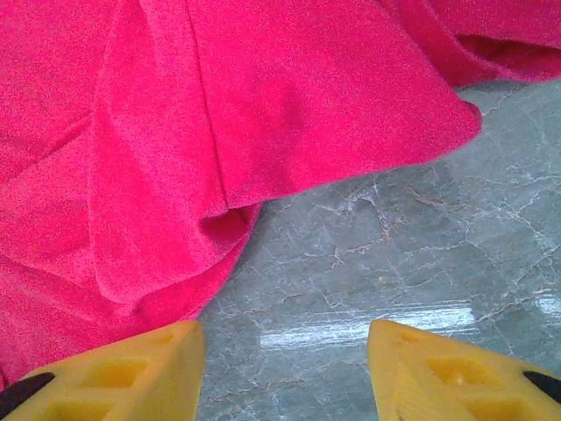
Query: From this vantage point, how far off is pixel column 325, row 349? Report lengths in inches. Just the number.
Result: 8.6
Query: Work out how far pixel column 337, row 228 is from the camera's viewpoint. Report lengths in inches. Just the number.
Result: 7.7
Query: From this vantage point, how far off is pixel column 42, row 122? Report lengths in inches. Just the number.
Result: 9.6
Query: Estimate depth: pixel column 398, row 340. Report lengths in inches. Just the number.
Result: 3.0
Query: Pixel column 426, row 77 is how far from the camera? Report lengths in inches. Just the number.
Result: 4.7
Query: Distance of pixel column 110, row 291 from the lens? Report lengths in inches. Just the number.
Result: 8.1
